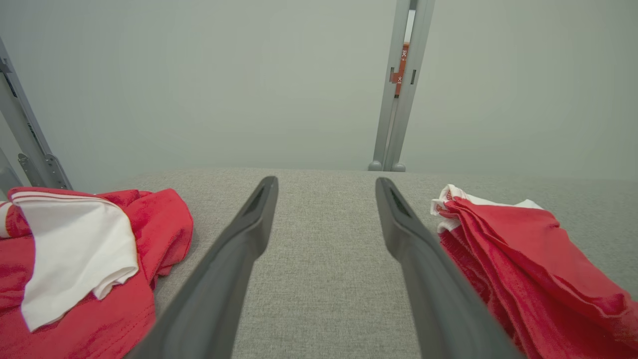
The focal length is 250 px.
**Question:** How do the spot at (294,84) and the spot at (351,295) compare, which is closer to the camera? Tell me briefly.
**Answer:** The spot at (351,295) is nearer the lens.

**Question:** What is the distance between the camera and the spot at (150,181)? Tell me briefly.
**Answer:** 14.4 inches or so.

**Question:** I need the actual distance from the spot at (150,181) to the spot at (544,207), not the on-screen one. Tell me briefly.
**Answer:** Looks like 22.4 inches.

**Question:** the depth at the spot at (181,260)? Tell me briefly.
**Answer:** It's about 8.9 inches away.

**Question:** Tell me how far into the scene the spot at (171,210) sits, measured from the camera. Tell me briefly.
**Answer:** 9.7 inches.

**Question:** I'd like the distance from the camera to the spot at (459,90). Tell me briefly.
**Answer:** The depth is 24.2 inches.

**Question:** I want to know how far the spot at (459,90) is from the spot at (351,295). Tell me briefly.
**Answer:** Best guess: 24.2 inches.

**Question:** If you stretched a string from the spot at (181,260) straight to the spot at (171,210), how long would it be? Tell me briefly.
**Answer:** About 2.1 inches apart.

